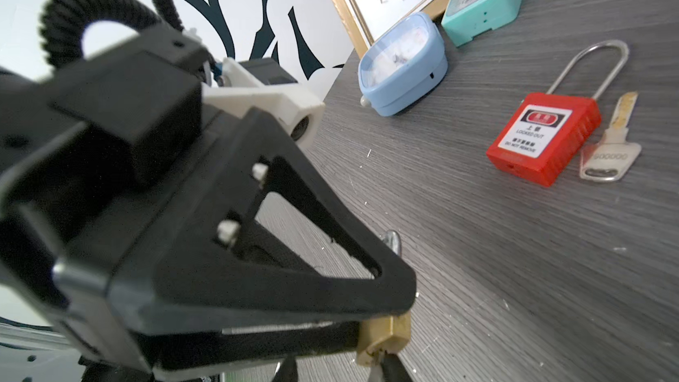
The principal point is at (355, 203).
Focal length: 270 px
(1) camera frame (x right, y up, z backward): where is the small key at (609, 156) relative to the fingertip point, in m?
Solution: (0.145, 0.078, -0.052)
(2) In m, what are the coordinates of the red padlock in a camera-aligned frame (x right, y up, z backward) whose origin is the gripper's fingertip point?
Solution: (0.123, 0.097, -0.063)
